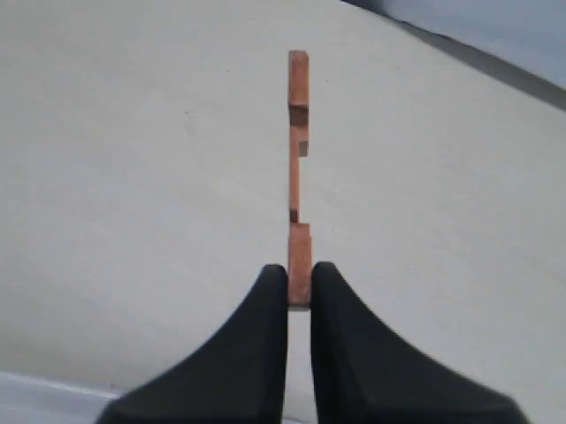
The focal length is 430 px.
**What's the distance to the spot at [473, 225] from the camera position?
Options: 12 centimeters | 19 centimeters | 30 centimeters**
30 centimeters

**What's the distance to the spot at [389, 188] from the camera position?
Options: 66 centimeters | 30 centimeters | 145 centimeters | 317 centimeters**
30 centimeters

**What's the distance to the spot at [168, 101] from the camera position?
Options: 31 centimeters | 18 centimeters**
31 centimeters

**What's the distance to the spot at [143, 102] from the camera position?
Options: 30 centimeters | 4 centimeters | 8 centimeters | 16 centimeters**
30 centimeters

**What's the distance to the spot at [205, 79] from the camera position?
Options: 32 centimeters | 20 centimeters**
32 centimeters

